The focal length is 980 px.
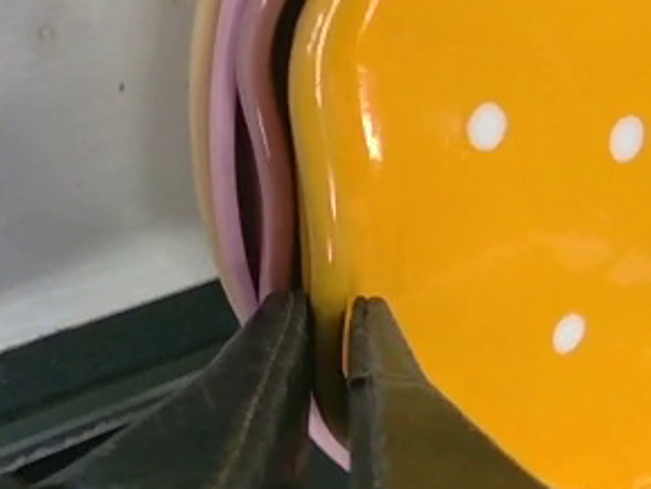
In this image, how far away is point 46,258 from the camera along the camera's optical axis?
186 millimetres

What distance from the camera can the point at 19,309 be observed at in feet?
0.615

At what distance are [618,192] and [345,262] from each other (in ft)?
0.224

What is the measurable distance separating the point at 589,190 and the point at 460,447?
0.343 ft

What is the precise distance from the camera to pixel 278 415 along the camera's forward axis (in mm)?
99

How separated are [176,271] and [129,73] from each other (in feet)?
0.143

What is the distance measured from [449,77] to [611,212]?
0.158 feet

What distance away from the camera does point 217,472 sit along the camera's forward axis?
0.082m

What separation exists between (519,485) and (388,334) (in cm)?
4.4

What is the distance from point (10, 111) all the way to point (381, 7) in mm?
68

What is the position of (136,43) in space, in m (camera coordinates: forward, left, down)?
(0.176, 0.034, -0.036)

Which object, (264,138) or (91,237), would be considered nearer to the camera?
(264,138)

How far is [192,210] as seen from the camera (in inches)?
7.74

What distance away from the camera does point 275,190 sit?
14.4cm

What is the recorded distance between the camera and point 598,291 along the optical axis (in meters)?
0.189

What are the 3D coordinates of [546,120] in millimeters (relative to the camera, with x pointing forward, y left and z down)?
(171, -39, -22)

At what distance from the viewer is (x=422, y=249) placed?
0.542 feet

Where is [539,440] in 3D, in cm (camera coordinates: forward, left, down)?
(19.2, -4.2, 3.8)

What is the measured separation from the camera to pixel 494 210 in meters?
0.171
